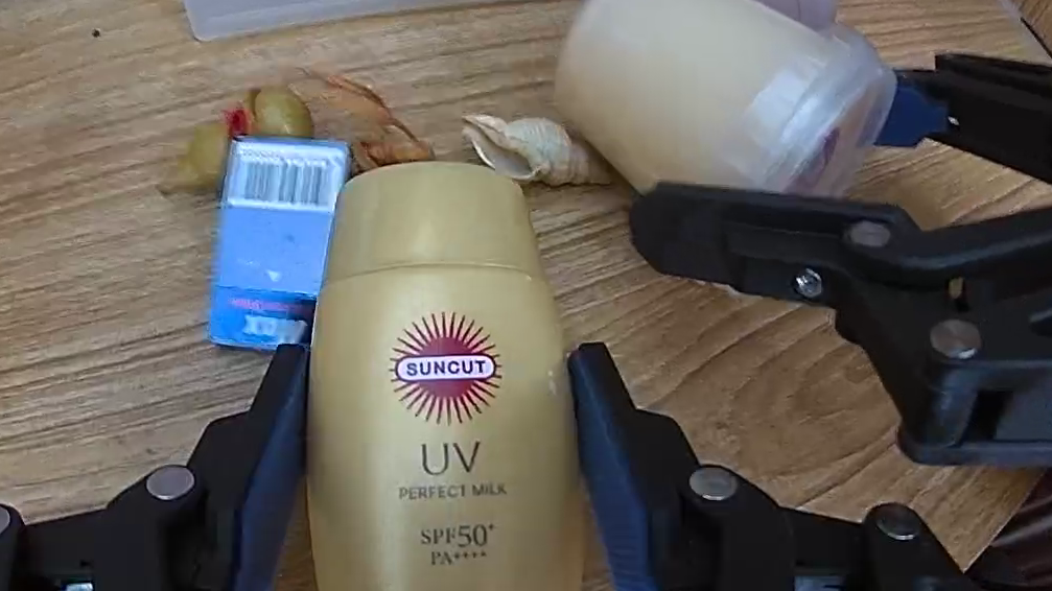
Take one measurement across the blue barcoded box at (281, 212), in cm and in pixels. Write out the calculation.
True size ≈ 4.7 cm
Endpoints: (264, 350), (291, 138)
Size in pixels = √((291 - 264)² + (350 - 138)²) = 214 px
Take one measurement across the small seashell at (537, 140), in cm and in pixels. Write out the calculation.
True size ≈ 1.7 cm
Endpoints: (536, 183), (539, 117)
Size in pixels = √((539 - 536)² + (183 - 117)²) = 66 px
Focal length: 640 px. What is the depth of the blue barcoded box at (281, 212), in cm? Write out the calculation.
Depth = focal length · true size / size in pixels = 640 · 4.7 / 214 = 14.1 cm
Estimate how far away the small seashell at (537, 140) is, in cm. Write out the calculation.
Depth = focal length · true size / size in pixels = 640 · 1.7 / 66 = 16.5 cm
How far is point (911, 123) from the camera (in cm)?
13.5
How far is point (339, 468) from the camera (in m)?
0.097
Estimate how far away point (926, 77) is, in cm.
13.4
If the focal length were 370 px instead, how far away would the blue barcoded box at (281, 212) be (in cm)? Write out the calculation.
Depth = focal length · true size / size in pixels = 370 · 4.7 / 214 = 8.1 cm
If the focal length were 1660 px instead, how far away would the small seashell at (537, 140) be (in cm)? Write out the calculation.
Depth = focal length · true size / size in pixels = 1660 · 1.7 / 66 = 42.8 cm
